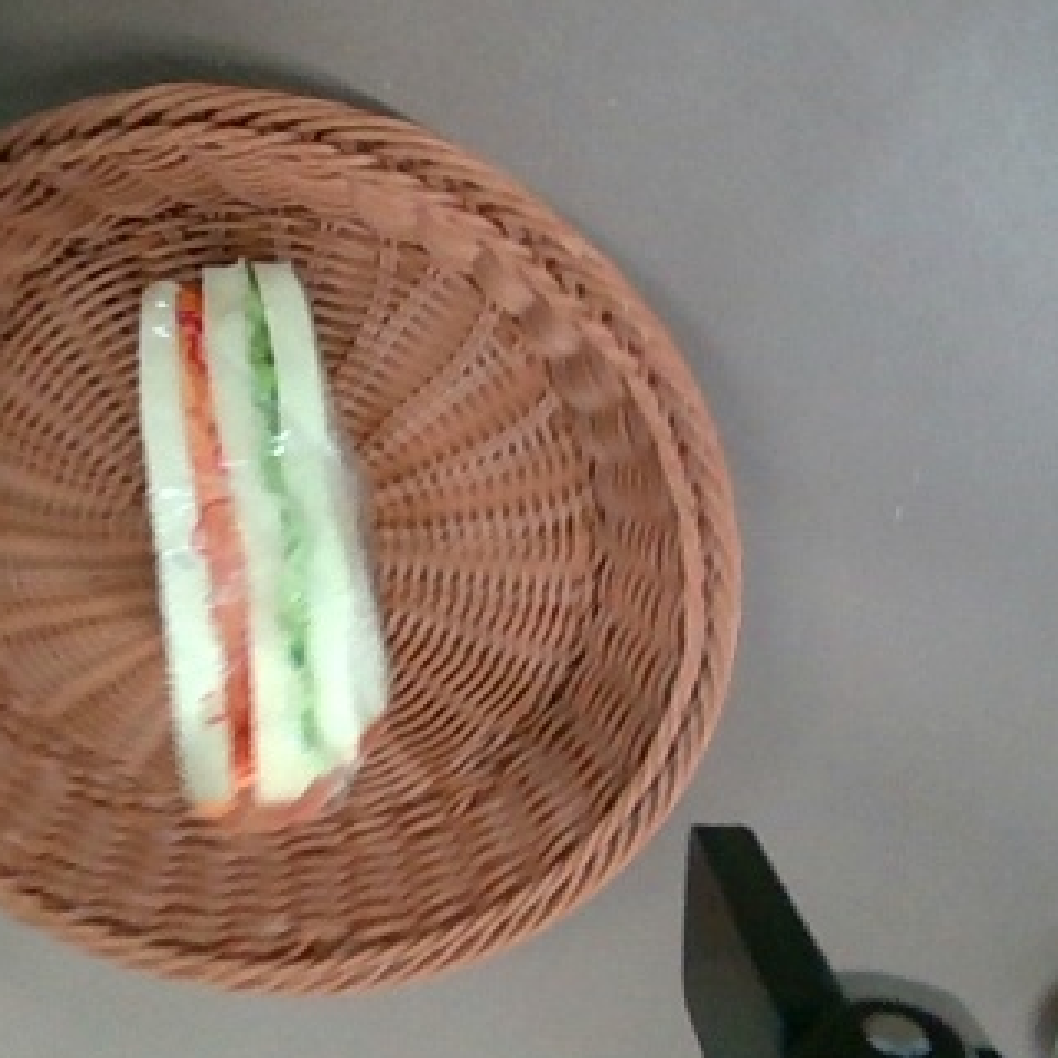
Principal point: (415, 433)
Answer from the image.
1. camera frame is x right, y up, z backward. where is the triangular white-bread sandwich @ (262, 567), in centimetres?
(-3.9, -3.4, -32.5)
